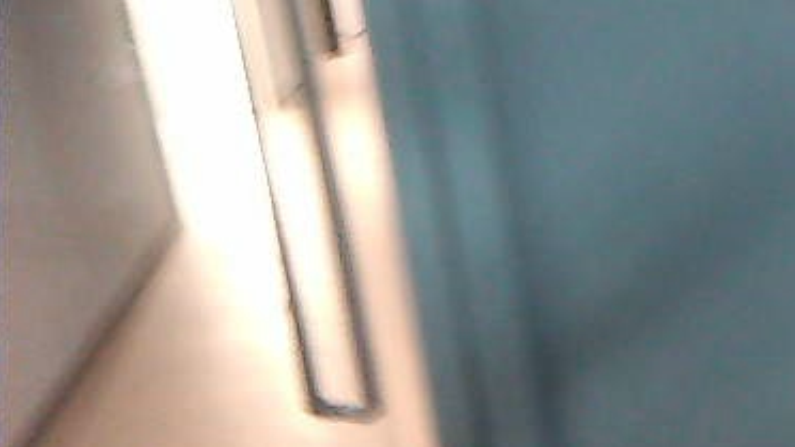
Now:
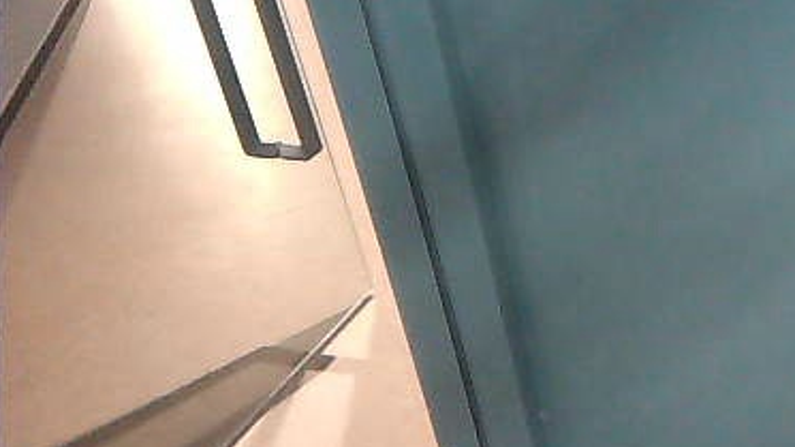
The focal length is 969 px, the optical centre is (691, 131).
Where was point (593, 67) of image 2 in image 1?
[673, 395]
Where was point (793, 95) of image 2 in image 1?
out of view
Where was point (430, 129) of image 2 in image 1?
out of view
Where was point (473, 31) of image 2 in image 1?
[563, 358]
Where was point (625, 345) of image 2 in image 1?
out of view
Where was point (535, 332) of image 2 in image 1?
out of view
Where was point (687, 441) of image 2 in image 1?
out of view
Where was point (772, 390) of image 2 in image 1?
out of view
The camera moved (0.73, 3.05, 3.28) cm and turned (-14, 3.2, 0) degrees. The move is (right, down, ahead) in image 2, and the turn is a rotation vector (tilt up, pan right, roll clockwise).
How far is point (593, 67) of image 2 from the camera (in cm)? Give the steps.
In image 1: (673, 395)
Lens distortion: small
Corrected for the turn = (673, 395) rotated by (14, -3.2, 0) degrees = (620, 152)
Disparity in y = 152 - 67 = 85 px
Pixels from centre = 152 - 131 = 21 px
Depth = (focal length * move down - pixels from centre * move ahead) / disparity = (969 * 3.05 - 21 * 3.28) / 85 = (2955.45 - 68.88) / 85 = 2886.57 / 85 = 34.0 cm
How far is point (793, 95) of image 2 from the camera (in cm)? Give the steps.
In image 1: out of view, so can't triangulate
Depth by eye ~ 32.2 cm
